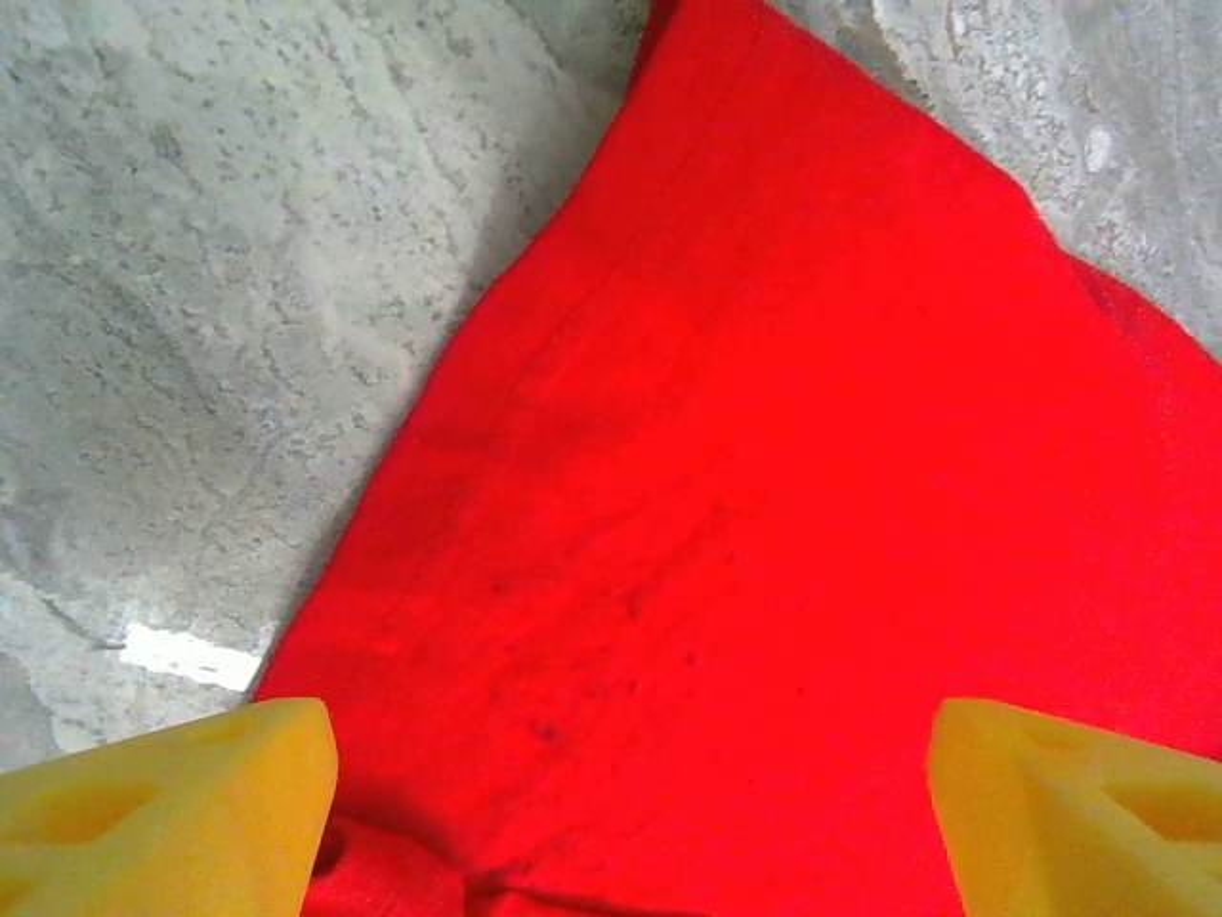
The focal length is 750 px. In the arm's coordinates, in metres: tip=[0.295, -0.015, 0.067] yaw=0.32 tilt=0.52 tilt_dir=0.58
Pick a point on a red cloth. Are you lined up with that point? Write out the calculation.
Red cloth: pixel (795, 453)
Spot straight below the gripper: (488, 570)
Gap right in the picture ≈ 0.072 m
Gap up in the picture ≈ 0.012 m
Picture right, in the arm's axes = (cos(yaw), sin(yaw)) = (cos(0.32), sin(0.32)) = (0.949, 0.315)
Picture up, in the arm's axes = (-sin(yaw), cos(yaw)) = (-0.315, 0.949)
Move = gap right · picture right + gap up · picture up = 0.072 · (0.949, 0.315) + 0.012 · (-0.315, 0.949) = (0.065, 0.034) m
Target = tip + move = (0.295, -0.015) + (0.065, 0.034) = (0.360, 0.019) m
Length of the move = √(0.065² + 0.034²) = 0.073 m
Lined up (within 0.02 m)? 0.073 ≥ 0.02, so no
